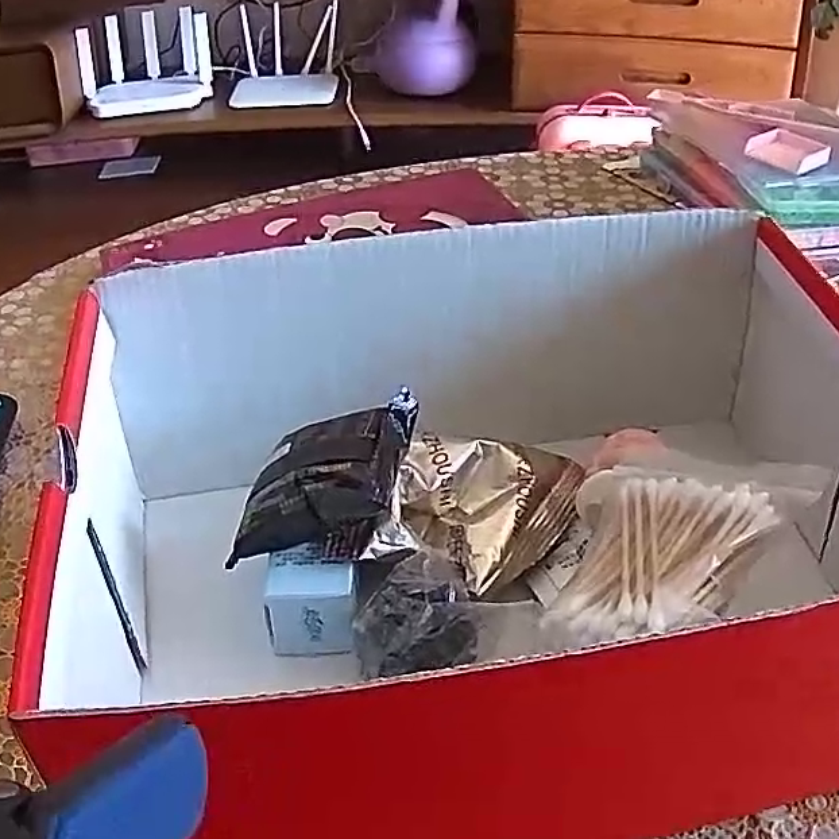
With respect to the silver foil packet at [482, 502], the black packet at [327, 482] is positioned to the left in the frame.
the on-screen vertical direction for getting the red cardboard box at [542, 787] to the black packet at [327, 482] is up
The answer for where the red cardboard box at [542, 787] is vertically in the image relative to the small blue box at [309, 604] is down.
The red cardboard box at [542, 787] is placed, relative to the black packet at [327, 482], to the right in this shot.
Carrying the small blue box at [309, 604] to the red cardboard box at [542, 787] means a horizontal move to the right in the frame.
Along the image's vertical axis, the red cardboard box at [542, 787] is displaced from the silver foil packet at [482, 502] in this direction: down.
